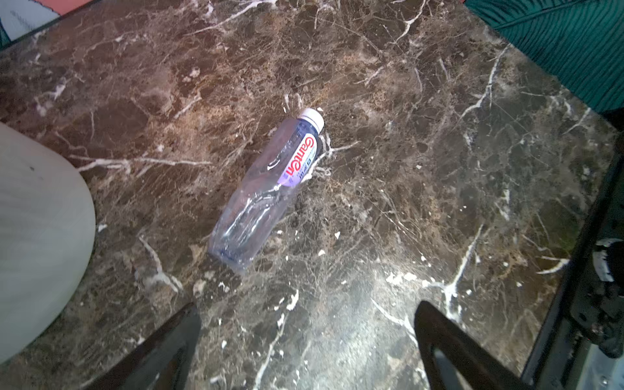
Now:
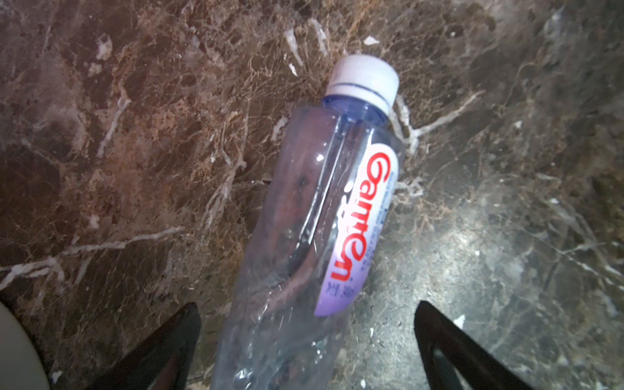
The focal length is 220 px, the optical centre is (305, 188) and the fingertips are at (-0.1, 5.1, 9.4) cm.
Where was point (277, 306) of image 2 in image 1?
[263, 177]
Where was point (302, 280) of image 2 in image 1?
[274, 170]
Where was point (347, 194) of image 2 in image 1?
[296, 146]
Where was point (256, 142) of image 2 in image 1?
[260, 134]
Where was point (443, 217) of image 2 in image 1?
[337, 187]
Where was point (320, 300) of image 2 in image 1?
[280, 178]
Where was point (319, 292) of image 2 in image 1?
[280, 175]
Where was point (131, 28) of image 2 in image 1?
[212, 69]
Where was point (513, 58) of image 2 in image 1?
[373, 132]
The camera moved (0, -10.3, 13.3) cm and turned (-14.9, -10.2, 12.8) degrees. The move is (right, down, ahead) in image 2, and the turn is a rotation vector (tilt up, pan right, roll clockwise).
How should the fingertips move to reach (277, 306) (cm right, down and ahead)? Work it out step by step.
Match in image 1: (263, 177)
Lens distortion: small
Without the rotation = (263, 177) rotated by (14.9, 10.2, -12.8) degrees = (294, 124)
Shift in y = 124 − 306 = -182 px
Pixels from centre = 124 − 188 = -64 px
Depth = (focal length × move down − pixels from centre × move ahead) / shift = (220 × (-10.3) − (-64) × 13.3) / (-182) = (-2266 − (-851.2)) / (-182) = -1414.8 / (-182) = 7.8 cm
Right of the camera ≈ -1.0 cm
Down from the camera ≈ 3.9 cm
From the fingertips = (right, down, depth) − fingertips = (-1.0, 3.9, 7.8) − (-0.1, 5.1, 9.4) = (-0.9, -1.2, -1.6) cm
Would the fingertips close on that exact spot? maybe
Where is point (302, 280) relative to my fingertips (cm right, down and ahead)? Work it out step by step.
Match in image 1: (274, 170)
Lens distortion: small
Without the rotation = (274, 170) rotated by (14.9, 10.2, -12.8) degrees = (303, 114)
Shift in y = 114 − 280 = -166 px
Pixels from centre = 114 − 188 = -74 px
Depth = (focal length × move down − pixels from centre × move ahead) / shift = (220 × (-10.3) − (-74) × 13.3) / (-166) = (-2266 − (-984.2)) / (-166) = -1281.8 / (-166) = 7.7 cm
Right of the camera = (x − centre x) × depth / focal length = (302 − 305) × 7.7 / 220 = -0.1 cm
Down from the camera = (y − centre y) × depth / focal length = (280 − 188) × 7.7 / 220 = 3.2 cm
From the fingertips = (right, down, depth) − fingertips = (-0.1, 3.2, 7.7) − (-0.1, 5.1, 9.4) = (0.0, -1.9, -1.7) cm
Would the fingertips close on that exact spot? no
